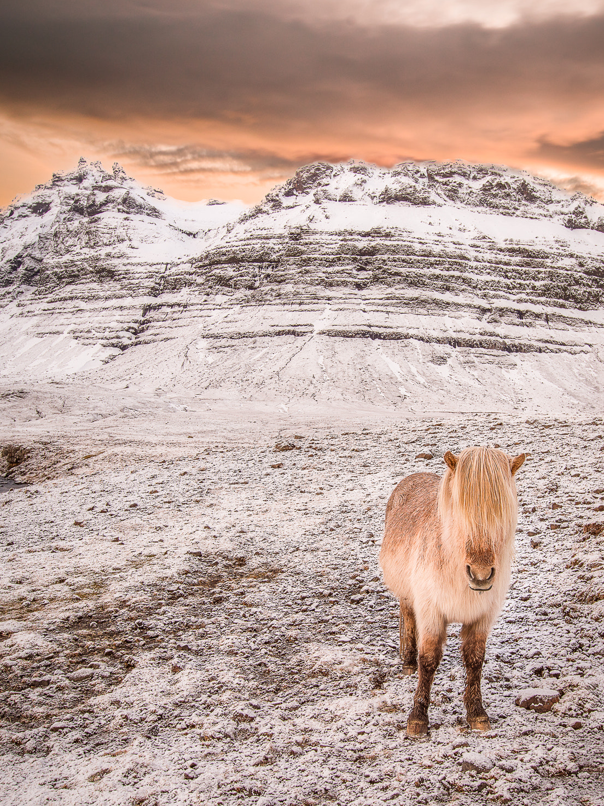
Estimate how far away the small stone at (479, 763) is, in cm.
410.5
